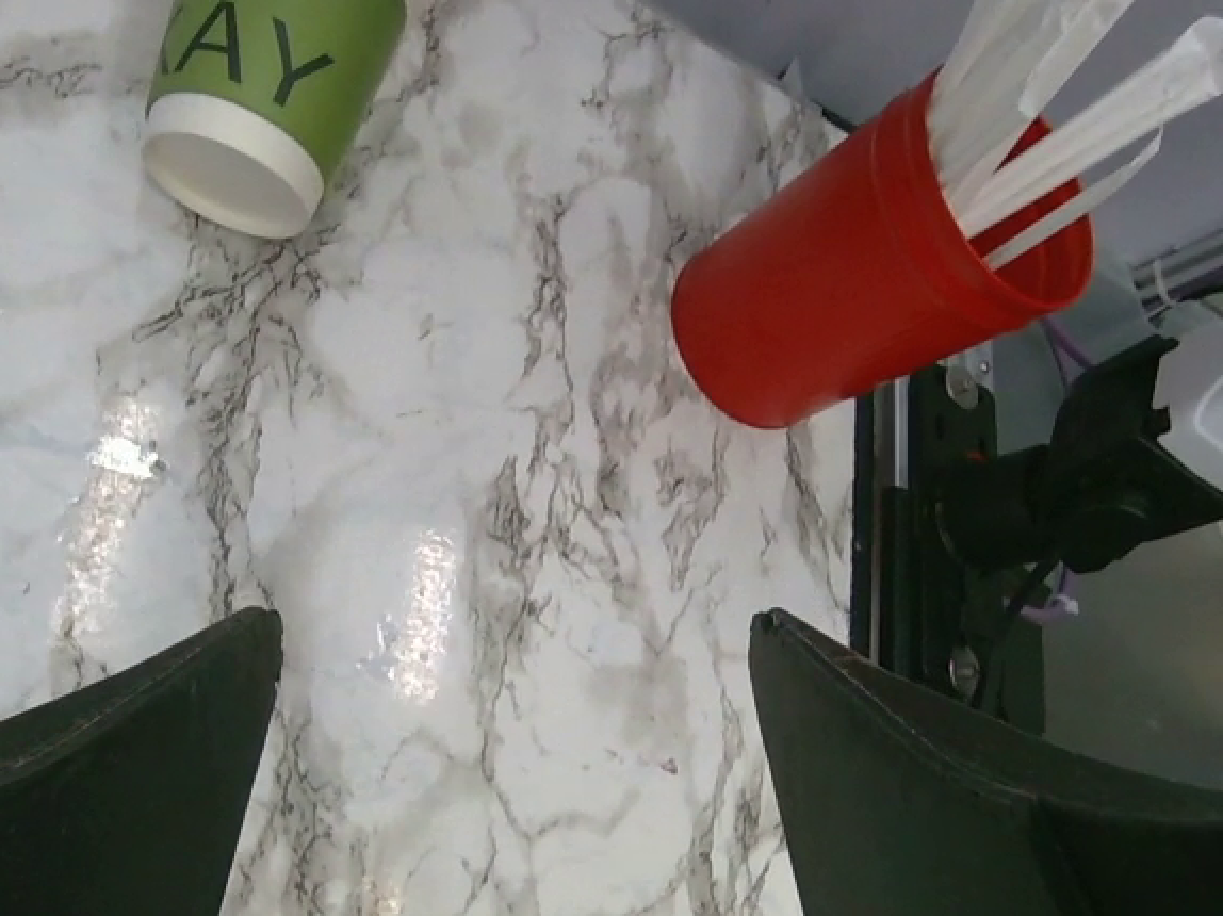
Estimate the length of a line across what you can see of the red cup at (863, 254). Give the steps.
Real size: about 10.0 cm
Endpoints: (801, 175), (944, 356)
Size in the image = sqrt((944 - 801)^2 + (356 - 175)^2) = 231 px
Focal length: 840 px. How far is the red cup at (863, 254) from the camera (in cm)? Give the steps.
Distance = focal length * real size / size in the image = 840 * 10.0 / 231 = 36.4 cm
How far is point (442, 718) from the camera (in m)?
0.328
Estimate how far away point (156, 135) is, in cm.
28.1
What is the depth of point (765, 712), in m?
0.140
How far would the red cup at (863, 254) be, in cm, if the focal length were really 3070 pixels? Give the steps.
Distance = focal length * real size / size in the image = 3070 * 10.0 / 231 = 132.9 cm
